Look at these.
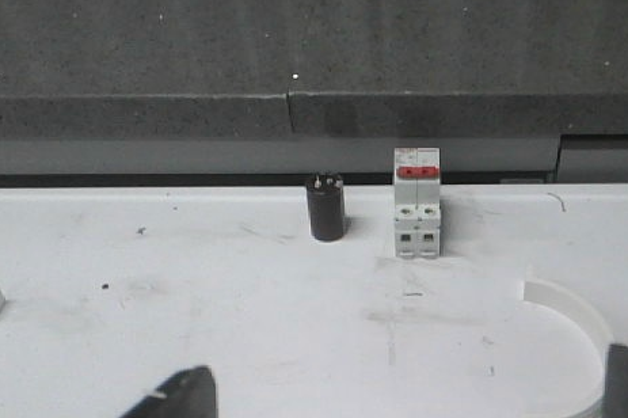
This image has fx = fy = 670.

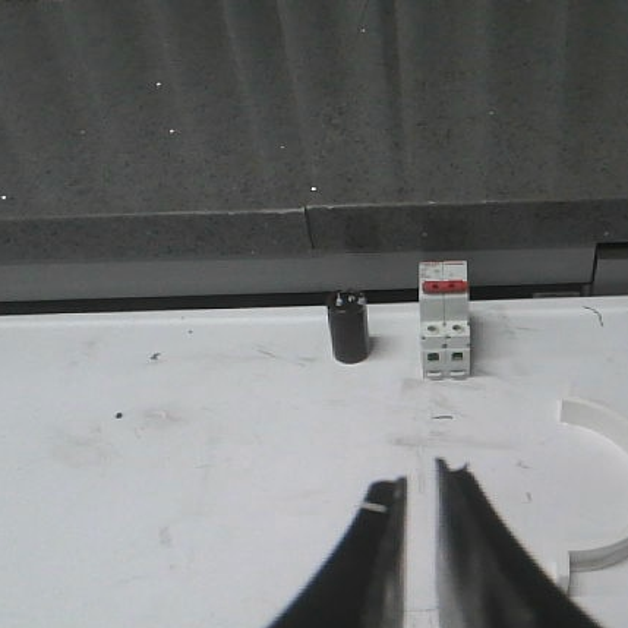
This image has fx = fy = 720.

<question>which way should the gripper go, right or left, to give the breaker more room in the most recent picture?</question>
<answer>left</answer>
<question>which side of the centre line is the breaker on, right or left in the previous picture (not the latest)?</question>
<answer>right</answer>
